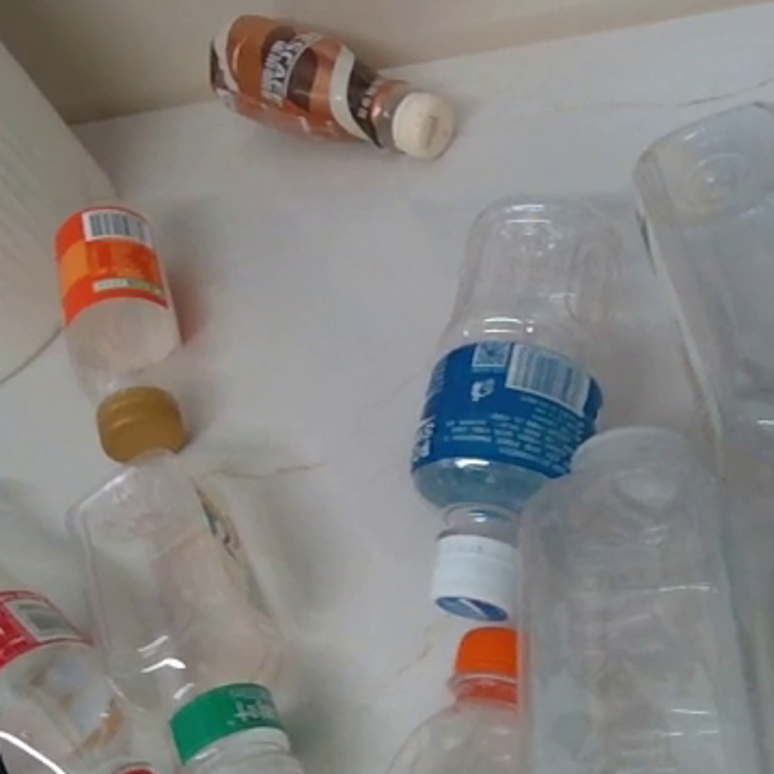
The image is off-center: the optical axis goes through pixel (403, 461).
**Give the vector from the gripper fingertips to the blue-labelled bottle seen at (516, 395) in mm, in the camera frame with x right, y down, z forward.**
(36, -56, 189)

